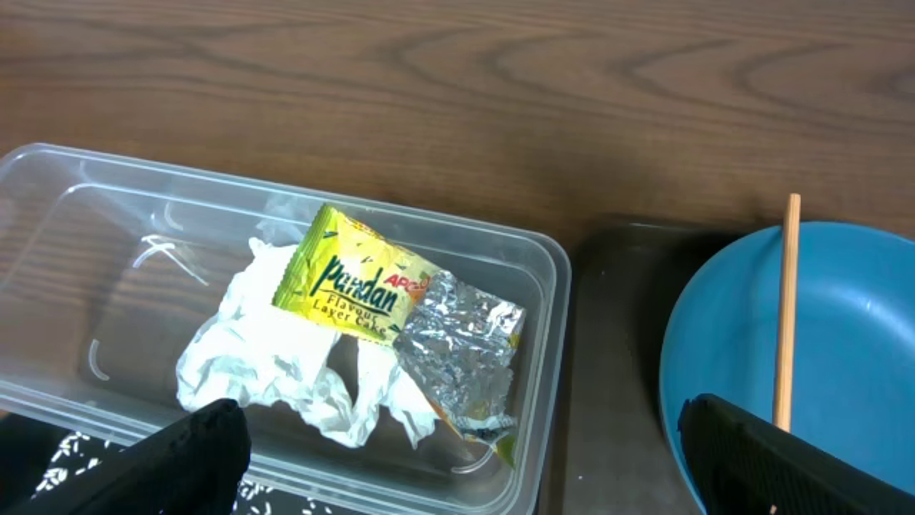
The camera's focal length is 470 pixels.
(1) side-to-side offset of the plate @ (852, 405) from fingertips
Give it in millimeters.
Solution: 230 millimetres to the right.
(2) Looking at this frame, how far are the fingertips from the yellow-green snack packet @ (353, 285)? Give it in millimeters.
Solution: 157 millimetres.
